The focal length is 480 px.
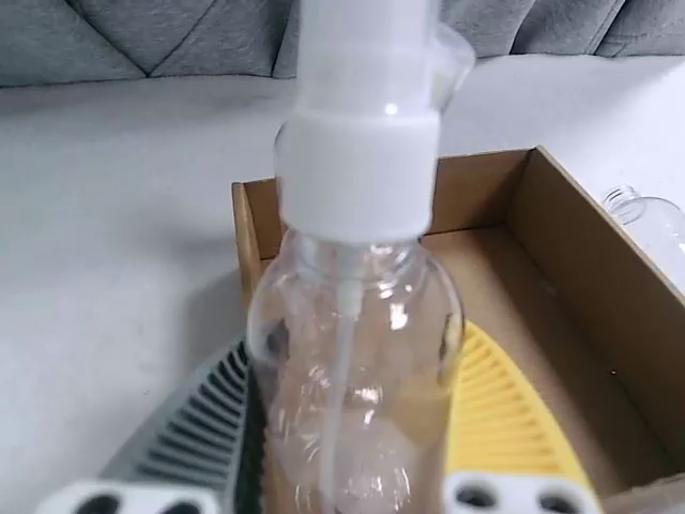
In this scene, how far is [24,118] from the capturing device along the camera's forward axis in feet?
1.307

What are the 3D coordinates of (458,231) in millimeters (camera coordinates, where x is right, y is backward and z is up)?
(68, -287, 16)

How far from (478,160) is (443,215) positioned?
0.038m

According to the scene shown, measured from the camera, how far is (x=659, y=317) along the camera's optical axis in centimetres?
19.4

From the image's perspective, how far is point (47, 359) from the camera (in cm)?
22.9

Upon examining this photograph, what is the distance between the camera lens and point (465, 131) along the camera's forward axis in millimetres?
365

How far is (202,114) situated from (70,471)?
0.939ft

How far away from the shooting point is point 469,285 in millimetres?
258

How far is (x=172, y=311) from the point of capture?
0.813 feet

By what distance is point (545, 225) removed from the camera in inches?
10.00

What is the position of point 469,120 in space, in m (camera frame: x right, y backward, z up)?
(0.097, -0.375, 0.107)

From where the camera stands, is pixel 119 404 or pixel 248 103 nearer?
pixel 119 404

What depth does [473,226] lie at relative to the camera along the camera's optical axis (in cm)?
28.7

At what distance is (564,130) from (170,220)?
28.7cm

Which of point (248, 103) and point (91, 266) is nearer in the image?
point (91, 266)

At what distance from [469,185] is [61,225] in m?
0.247

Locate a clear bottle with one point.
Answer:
(353,343)
